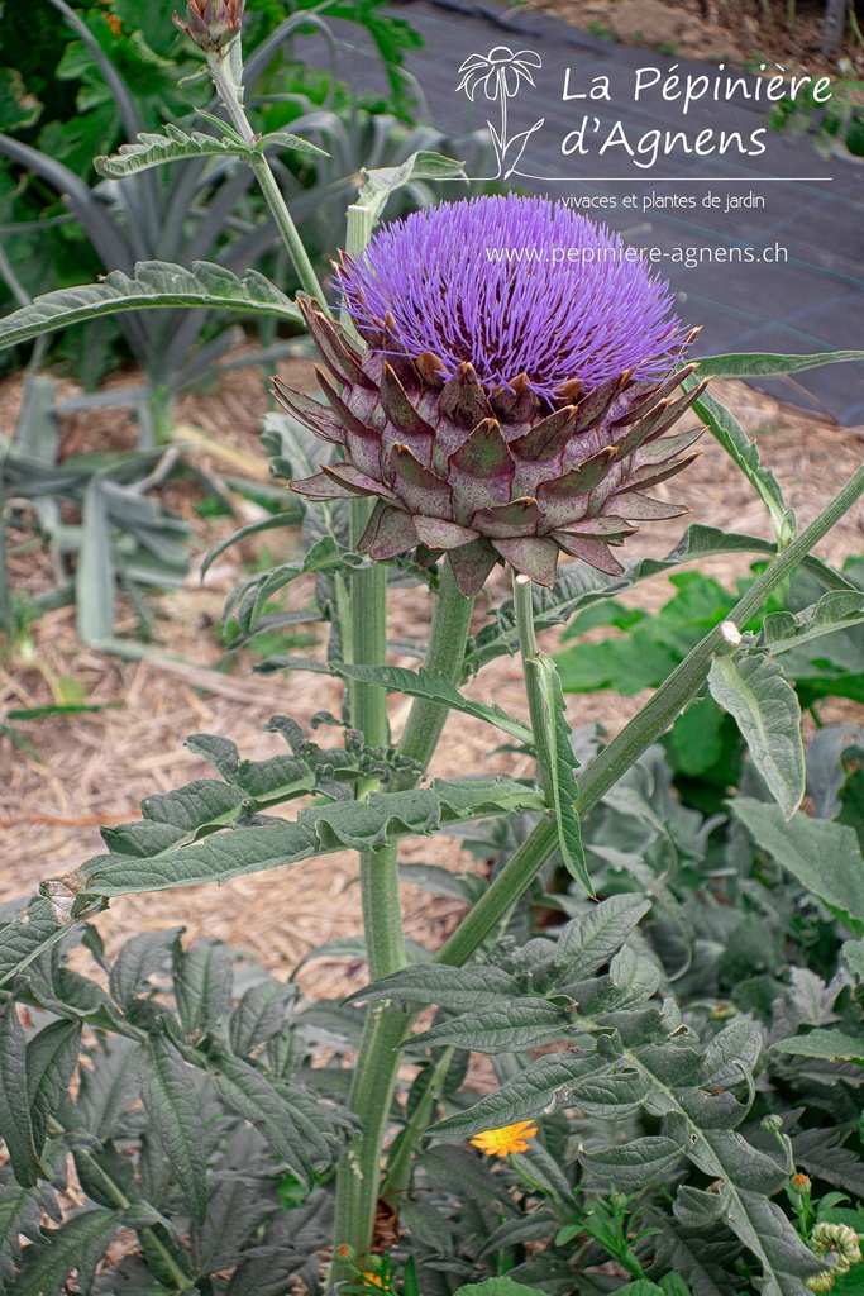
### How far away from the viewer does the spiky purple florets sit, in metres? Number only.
0.635

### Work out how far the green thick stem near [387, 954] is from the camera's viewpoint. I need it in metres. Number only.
0.722

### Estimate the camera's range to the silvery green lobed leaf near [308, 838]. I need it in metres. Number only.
0.592

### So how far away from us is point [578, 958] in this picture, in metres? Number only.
0.671

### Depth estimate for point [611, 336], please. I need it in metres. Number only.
0.641

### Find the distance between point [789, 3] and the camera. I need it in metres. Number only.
0.857

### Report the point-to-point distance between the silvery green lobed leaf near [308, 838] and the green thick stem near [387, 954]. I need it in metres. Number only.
0.144

